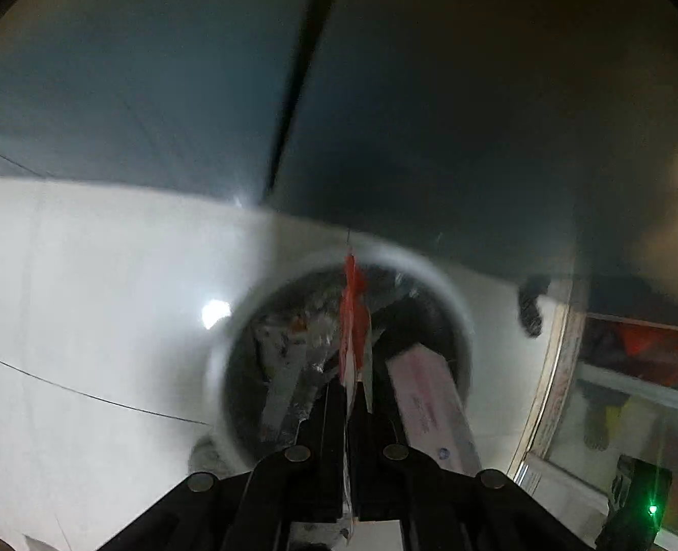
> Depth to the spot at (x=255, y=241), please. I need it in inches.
17.9 in.
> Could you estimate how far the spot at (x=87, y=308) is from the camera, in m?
0.382 m.
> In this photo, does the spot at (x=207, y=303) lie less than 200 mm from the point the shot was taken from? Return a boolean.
False
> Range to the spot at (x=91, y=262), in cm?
38.4 cm.
